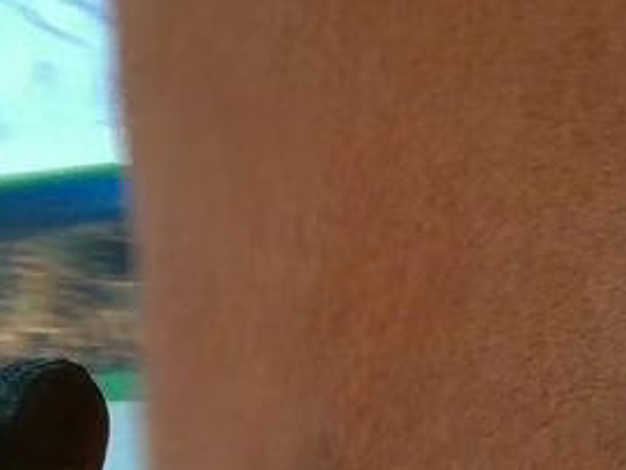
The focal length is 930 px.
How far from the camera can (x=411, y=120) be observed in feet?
0.506

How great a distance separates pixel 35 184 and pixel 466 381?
0.242 meters

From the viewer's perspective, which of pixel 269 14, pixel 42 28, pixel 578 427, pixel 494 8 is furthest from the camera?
pixel 42 28

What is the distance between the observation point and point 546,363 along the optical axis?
125 millimetres

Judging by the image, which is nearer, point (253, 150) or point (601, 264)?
point (601, 264)

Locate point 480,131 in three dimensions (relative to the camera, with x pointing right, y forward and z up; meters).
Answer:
(0.026, 0.146, 0.016)

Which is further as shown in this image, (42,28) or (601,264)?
(42,28)

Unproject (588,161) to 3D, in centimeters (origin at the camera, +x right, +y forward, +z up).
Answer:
(4.0, 13.6, 1.0)

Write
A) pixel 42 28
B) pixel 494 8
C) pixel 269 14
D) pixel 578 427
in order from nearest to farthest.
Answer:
1. pixel 578 427
2. pixel 494 8
3. pixel 269 14
4. pixel 42 28

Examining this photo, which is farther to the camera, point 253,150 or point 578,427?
point 253,150

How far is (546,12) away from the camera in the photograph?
15.2 cm

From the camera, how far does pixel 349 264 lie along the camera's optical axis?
0.148m

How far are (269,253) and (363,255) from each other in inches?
0.83

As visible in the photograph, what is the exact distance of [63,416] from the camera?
9.1 cm

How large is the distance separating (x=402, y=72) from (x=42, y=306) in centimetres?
18.1

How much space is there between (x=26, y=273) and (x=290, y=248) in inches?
6.99

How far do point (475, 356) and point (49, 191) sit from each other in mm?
235

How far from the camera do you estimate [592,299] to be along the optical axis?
0.412ft

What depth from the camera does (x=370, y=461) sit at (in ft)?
0.428

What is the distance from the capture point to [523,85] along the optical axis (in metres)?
0.147

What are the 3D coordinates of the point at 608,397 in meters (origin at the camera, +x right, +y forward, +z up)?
(0.039, 0.119, -0.021)

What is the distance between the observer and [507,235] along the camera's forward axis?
0.446 feet

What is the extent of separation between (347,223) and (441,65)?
1.20 inches
